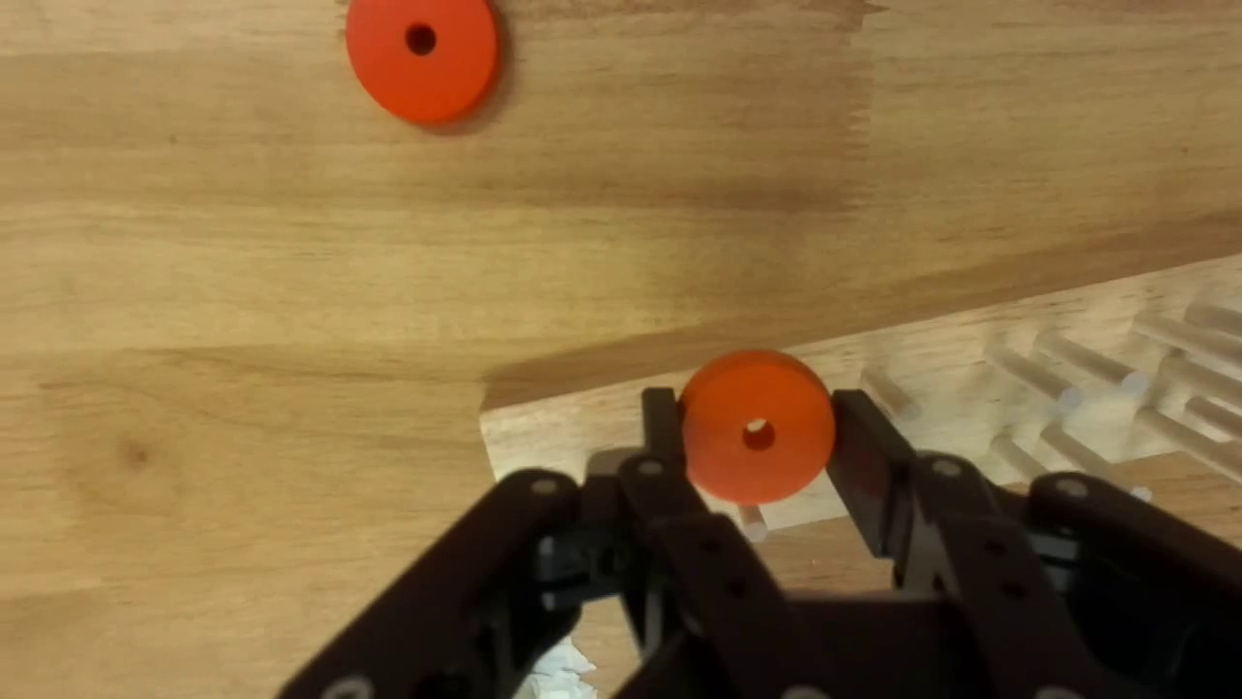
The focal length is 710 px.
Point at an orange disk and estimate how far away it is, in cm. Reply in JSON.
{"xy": [757, 465], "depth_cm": 15.9}
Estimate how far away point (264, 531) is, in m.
0.214
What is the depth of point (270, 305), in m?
0.194
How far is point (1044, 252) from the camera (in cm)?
19.4
